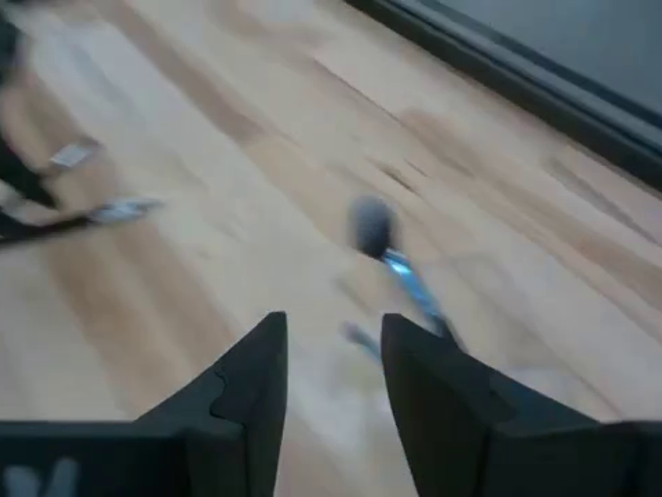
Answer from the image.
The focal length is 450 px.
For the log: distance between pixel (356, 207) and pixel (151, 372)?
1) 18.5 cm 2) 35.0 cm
1
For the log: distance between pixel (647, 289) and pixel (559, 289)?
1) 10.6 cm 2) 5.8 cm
2
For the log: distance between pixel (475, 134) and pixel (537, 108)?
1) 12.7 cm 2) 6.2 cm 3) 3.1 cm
2
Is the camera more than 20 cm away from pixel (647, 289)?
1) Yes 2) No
1
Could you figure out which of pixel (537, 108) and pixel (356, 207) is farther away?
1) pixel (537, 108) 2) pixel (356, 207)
1
